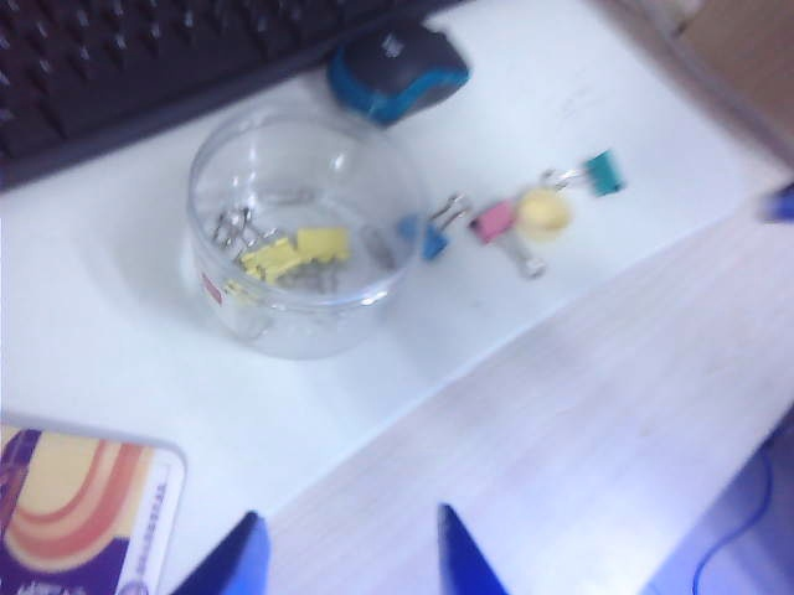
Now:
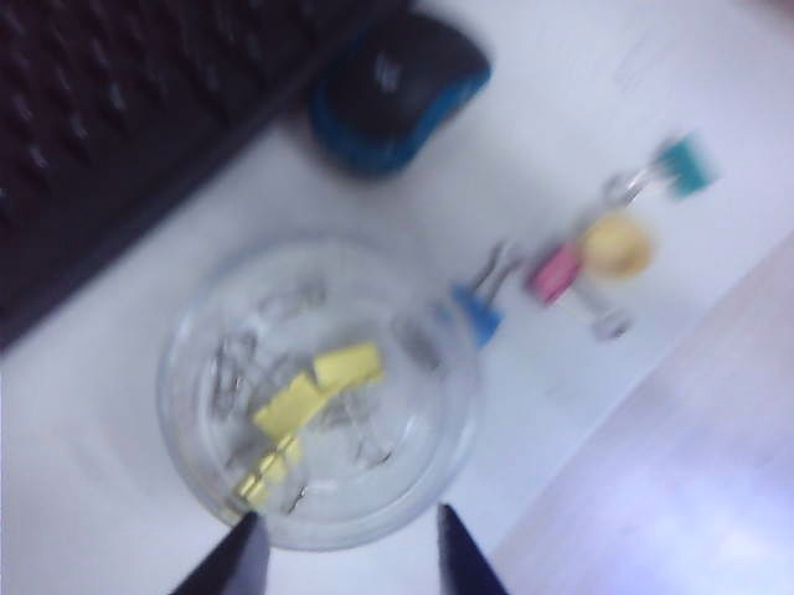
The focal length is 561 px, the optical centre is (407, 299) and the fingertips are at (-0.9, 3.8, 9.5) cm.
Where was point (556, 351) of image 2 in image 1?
[486, 277]
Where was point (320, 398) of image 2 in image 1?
[297, 256]
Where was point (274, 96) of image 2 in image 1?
[305, 50]
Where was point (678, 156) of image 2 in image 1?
[598, 166]
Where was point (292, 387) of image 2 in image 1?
[276, 244]
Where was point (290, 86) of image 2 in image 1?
[318, 47]
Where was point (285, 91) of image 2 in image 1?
[314, 49]
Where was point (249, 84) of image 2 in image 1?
[288, 39]
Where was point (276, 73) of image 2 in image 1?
[309, 38]
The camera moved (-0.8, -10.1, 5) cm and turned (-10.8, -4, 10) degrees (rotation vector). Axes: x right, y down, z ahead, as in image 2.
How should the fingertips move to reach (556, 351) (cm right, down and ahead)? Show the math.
Same point in image 1: (486, 277)
Lens distortion: small
Without the rotation = (486, 277) rotated by (10.8, 4, -10) degrees = (514, 151)
Parallax in y = 151 − 351 = -200 px
Pixels from centre = 151 − 299 = -148 px
Depth = (focal length × move down − pixels from centre × move ahead) ÷ parallax = (561 × (-10.1) − (-148) × 5) ÷ (-200) = (-5666.1 − (-740)) ÷ (-200) = -4926.1 ÷ (-200) = 24.6 cm
Right of the camera = (x − centre x) × depth ÷ focal length = (556 − 407) × 24.6 ÷ 561 = 6.5 cm
Down from the camera = (y − centre y) × depth ÷ focal length = (351 − 299) × 24.6 ÷ 561 = 2.3 cm
From the fingertips = (right, down, depth) − fingertips = (6.5, 2.3, 24.6) − (-0.9, 3.8, 9.5) = (7.4, -1.5, 15.1) cm
Would the fingertips close on that exact spot? no
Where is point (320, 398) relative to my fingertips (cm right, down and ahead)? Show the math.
Same point in image 1: (297, 256)
Lens distortion: small
Without the rotation = (297, 256) rotated by (10.8, 4, -10) degrees = (319, 165)
Parallax in y = 165 − 398 = -233 px
Pixels from centre = 165 − 299 = -134 px
Depth = (focal length × move down − pixels from centre × move ahead) ÷ parallax = (561 × (-10.1) − (-134) × 5) ÷ (-233) = (-5666.1 − (-670)) ÷ (-233) = -4996.1 ÷ (-233) = 21.4 cm
Right of the camera = (x − centre x) × depth ÷ focal length = (320 − 407) × 21.4 ÷ 561 = -3.3 cm
Down from the camera = (y − centre y) × depth ÷ focal length = (398 − 299) × 21.4 ÷ 561 = 3.8 cm
From the fingertips = (right, down, depth) − fingertips = (-3.3, 3.8, 21.4) − (-0.9, 3.8, 9.5) = (-2.4, 0.0, 11.9) cm
Would the fingertips close on that exact spot? no
